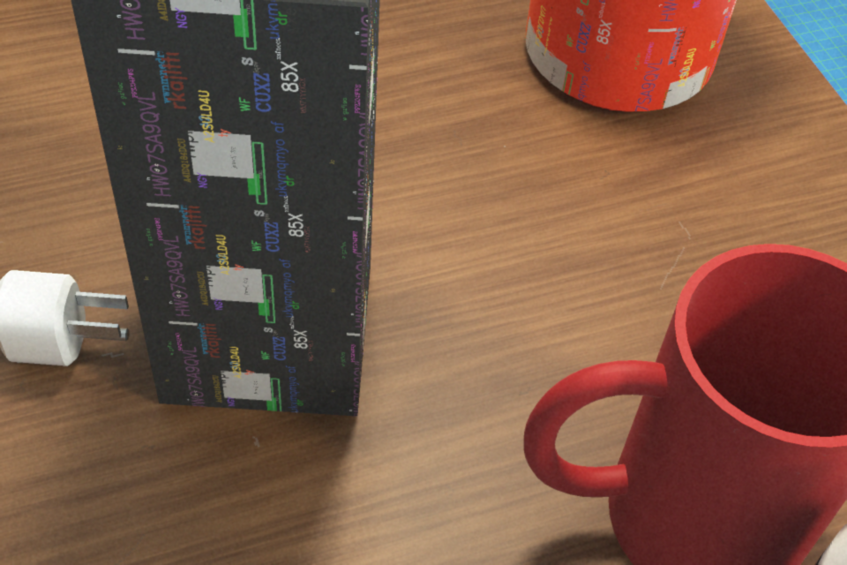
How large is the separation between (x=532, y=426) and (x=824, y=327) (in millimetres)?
96

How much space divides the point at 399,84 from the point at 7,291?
0.205 m

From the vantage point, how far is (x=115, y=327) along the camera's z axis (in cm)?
42.2

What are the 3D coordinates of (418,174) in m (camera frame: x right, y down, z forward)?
(-0.002, -0.046, 0.510)

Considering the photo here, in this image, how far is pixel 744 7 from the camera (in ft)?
1.936

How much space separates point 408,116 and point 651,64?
0.351ft

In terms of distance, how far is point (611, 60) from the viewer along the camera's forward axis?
51.1 cm

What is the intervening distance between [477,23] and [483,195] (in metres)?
0.109

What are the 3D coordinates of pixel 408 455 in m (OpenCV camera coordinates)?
(-0.005, 0.061, 0.426)

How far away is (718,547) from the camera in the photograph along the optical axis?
1.204 ft

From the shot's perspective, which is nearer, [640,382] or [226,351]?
[640,382]

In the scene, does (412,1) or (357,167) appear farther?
(412,1)

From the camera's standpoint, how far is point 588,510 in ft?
1.368

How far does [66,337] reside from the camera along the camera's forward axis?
0.424m

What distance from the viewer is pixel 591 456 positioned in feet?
1.412

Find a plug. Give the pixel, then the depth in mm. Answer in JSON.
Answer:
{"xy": [50, 318], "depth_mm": 415}

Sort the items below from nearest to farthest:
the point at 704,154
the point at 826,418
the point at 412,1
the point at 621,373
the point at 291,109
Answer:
the point at 291,109, the point at 621,373, the point at 826,418, the point at 704,154, the point at 412,1

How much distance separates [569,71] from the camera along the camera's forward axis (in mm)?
527
